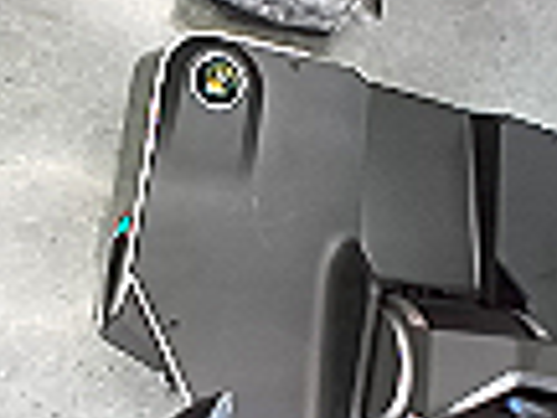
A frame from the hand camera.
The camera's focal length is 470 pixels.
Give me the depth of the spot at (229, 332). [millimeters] Around 442mm
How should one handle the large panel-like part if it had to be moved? It should be supported firmly with care taken not to scratch its surface or strain its edges.
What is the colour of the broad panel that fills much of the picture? The broad panel is dark grey.
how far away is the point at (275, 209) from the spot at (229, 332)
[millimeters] Around 128mm
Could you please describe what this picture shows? The picture shows a large, dark, smooth-surfaced part with a round fitting near one corner, seen against a pale grey surface, with part of a textured object at the top edge.
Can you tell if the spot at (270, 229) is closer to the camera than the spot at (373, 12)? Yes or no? Yes
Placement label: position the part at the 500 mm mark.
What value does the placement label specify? The placement label specifies 500 mm.
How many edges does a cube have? A cube has twelve edges.
